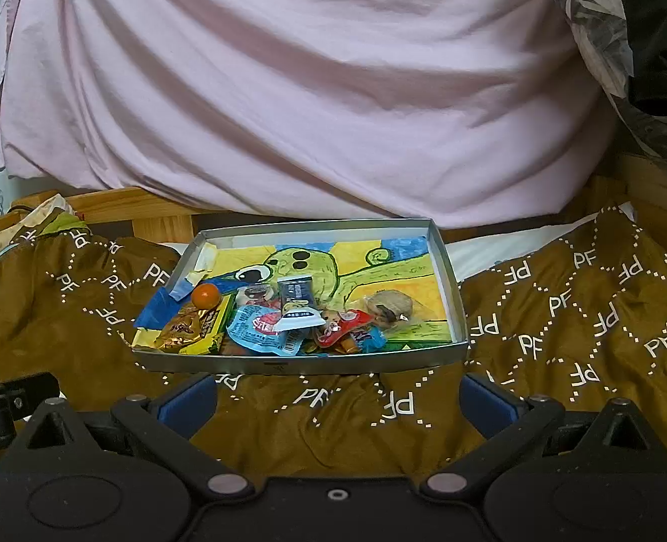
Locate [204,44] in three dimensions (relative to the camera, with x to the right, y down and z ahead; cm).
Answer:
(-20.1, -35.6, 48.5)

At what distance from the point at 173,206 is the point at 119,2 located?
0.379 meters

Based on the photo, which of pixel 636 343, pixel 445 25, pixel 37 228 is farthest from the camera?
pixel 445 25

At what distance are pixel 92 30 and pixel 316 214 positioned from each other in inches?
20.93

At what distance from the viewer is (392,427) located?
0.946 feet

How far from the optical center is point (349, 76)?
1.613ft

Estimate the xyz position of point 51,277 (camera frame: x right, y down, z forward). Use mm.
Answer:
(-369, 4, 390)

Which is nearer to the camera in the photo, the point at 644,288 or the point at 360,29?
the point at 644,288

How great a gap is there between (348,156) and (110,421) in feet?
1.621

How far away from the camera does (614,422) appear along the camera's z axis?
6.6 centimetres

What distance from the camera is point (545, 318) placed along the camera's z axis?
13.90 inches

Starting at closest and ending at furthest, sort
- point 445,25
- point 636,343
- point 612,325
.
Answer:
point 636,343, point 612,325, point 445,25

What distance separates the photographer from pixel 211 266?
0.531 m

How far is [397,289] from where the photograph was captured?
452mm

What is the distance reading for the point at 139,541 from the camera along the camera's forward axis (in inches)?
1.44

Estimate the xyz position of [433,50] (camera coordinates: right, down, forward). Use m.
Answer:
(0.148, -0.332, 0.479)

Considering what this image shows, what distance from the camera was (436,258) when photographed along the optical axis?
48.6 cm

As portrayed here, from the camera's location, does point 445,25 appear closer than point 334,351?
No

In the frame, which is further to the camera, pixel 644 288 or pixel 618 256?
pixel 618 256

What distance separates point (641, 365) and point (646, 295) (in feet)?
0.264

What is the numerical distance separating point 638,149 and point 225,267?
699 mm

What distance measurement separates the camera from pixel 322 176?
506 mm

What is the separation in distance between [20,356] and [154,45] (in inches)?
18.22
